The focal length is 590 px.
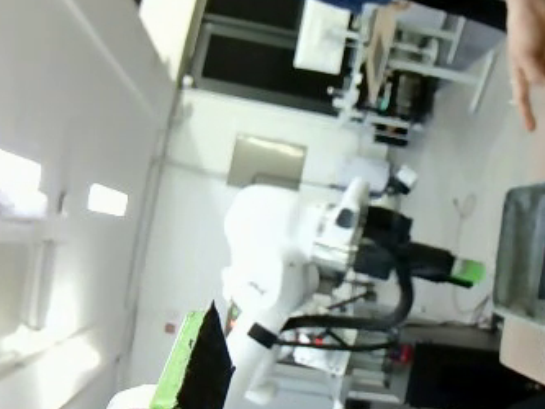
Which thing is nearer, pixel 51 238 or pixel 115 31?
pixel 51 238

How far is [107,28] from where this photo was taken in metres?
3.797

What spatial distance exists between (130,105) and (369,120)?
7.721 feet

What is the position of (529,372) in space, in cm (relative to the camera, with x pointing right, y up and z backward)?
(43.2, -29.7, -94.6)

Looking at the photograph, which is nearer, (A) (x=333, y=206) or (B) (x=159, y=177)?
(A) (x=333, y=206)

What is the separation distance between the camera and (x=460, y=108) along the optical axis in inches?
168.41

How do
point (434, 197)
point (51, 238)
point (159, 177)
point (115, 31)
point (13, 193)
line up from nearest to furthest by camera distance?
point (13, 193) < point (51, 238) < point (115, 31) < point (434, 197) < point (159, 177)

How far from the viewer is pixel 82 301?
425.8 centimetres

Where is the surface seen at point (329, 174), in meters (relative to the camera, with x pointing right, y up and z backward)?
(0.590, 0.312, -6.248)

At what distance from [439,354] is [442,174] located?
2.677m

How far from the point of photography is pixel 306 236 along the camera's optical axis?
2.472 feet

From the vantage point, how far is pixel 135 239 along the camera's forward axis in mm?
5665

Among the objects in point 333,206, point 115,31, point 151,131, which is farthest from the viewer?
point 151,131

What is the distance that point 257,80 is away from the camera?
627.6cm

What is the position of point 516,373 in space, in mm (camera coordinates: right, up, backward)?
(876, -639, -2036)

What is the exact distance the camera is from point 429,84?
211.46 inches

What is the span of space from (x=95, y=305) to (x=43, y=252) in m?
1.362

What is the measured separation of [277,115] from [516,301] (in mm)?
5415

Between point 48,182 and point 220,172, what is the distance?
2.940m

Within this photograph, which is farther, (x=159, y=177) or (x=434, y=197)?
(x=159, y=177)

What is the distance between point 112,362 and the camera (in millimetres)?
5188

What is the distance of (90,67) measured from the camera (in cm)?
365.5

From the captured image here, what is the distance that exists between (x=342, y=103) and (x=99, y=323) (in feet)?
10.133
